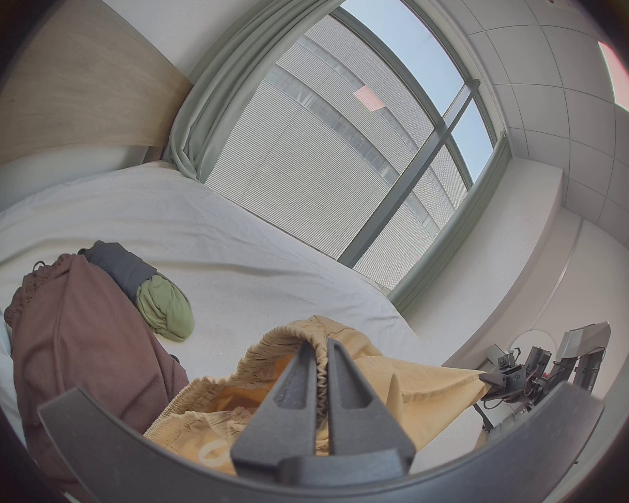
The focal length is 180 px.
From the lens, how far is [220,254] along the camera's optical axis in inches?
21.01

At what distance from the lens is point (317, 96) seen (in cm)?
95.7

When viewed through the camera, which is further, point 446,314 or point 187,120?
point 446,314

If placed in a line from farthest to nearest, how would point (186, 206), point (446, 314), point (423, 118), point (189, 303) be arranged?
point (446, 314), point (423, 118), point (186, 206), point (189, 303)

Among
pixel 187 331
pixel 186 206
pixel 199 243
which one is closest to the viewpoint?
pixel 187 331

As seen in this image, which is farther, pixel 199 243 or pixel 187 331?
pixel 199 243

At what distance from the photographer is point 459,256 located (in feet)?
5.598

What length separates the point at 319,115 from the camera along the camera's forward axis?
1.027 meters

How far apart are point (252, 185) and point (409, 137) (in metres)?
1.383

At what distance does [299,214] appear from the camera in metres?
1.343

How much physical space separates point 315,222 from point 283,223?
0.847 ft

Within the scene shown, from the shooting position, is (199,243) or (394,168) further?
(394,168)

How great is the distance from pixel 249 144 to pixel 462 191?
7.382ft

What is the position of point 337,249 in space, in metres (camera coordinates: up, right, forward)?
(0.015, 0.209, 1.600)

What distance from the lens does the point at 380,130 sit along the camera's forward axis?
1.184 m

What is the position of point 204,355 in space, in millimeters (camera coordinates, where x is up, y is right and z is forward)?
(-189, -199, 263)

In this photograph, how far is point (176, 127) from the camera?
656 mm

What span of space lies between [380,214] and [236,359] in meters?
1.468

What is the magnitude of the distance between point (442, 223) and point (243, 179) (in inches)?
79.18

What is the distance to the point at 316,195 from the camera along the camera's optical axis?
1312 millimetres

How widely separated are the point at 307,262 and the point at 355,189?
78.3 cm

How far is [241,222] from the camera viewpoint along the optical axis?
2.826 feet

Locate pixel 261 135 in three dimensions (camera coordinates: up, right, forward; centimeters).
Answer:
(75.3, -35.1, 99.8)
